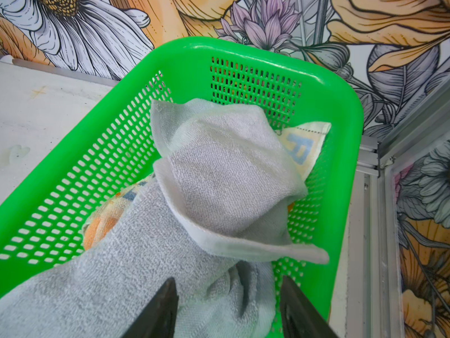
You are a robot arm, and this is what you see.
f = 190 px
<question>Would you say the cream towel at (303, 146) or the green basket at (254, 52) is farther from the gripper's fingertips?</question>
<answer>The green basket.</answer>
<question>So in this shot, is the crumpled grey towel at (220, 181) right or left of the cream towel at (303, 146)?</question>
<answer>Left.</answer>
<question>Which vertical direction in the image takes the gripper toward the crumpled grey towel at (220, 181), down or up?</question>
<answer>Up.</answer>
